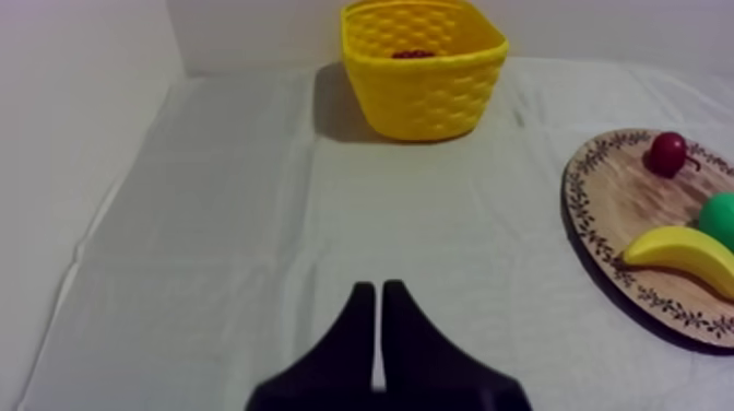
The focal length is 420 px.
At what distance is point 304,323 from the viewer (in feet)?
1.096

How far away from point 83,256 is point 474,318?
0.417 metres

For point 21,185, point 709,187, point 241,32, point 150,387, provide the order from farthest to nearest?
point 241,32
point 709,187
point 21,185
point 150,387

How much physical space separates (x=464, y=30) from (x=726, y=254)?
0.449 metres

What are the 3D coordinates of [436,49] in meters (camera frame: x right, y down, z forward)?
(0.108, -0.246, 0.617)

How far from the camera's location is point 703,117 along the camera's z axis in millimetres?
522

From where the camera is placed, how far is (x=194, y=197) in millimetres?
457

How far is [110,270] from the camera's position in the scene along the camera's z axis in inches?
15.07

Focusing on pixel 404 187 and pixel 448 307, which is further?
pixel 404 187

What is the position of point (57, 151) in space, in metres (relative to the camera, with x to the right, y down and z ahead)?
(-0.345, -0.064, 0.375)

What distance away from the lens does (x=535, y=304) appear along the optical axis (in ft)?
1.080

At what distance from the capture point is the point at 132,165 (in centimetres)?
51.4

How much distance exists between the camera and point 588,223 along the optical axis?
375 millimetres

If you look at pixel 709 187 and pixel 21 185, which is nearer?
pixel 21 185

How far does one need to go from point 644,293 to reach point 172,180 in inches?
20.77

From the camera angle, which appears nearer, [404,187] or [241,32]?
[404,187]

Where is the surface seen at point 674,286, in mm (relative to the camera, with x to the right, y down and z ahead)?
(288, 73, 314)

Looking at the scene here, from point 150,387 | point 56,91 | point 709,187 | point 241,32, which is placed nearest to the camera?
point 150,387

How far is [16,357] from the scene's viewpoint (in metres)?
0.284

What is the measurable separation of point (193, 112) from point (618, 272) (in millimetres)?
601

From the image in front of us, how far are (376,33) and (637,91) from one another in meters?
0.441

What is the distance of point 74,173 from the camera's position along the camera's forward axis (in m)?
0.409

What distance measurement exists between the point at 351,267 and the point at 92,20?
447mm
